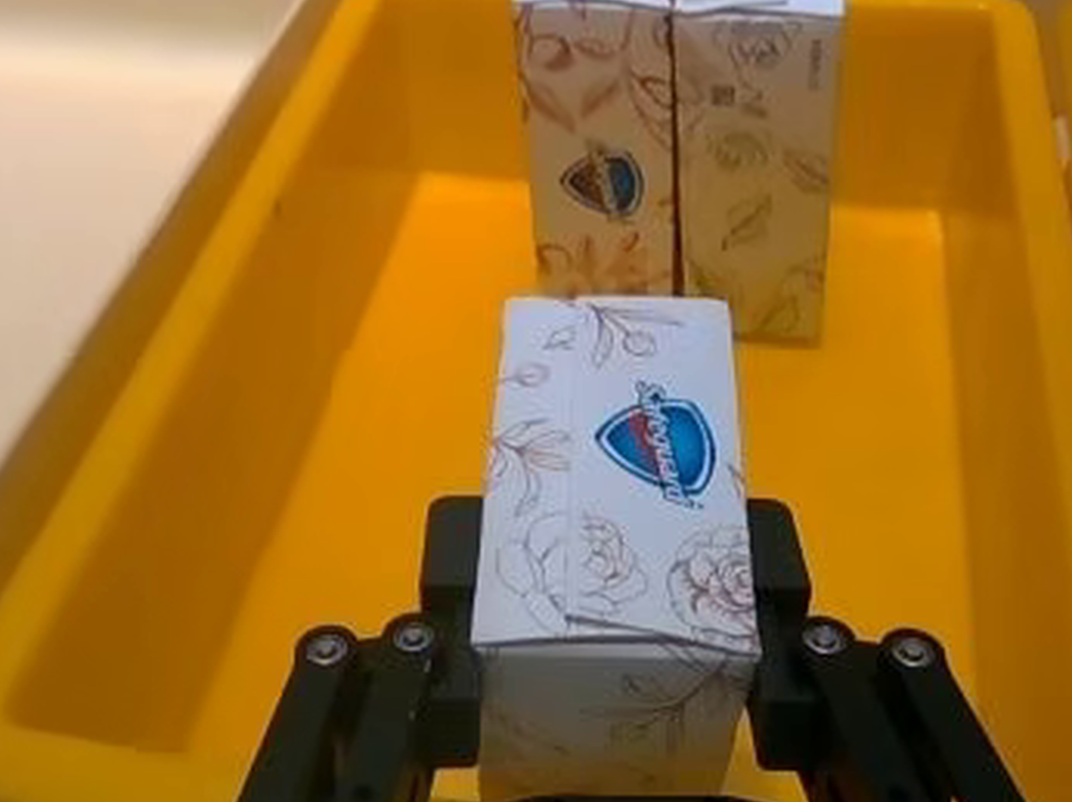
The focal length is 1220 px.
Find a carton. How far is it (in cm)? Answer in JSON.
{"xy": [615, 608], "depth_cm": 15.0}
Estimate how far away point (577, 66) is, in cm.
27.1
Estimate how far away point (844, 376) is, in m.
0.312
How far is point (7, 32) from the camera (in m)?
0.443
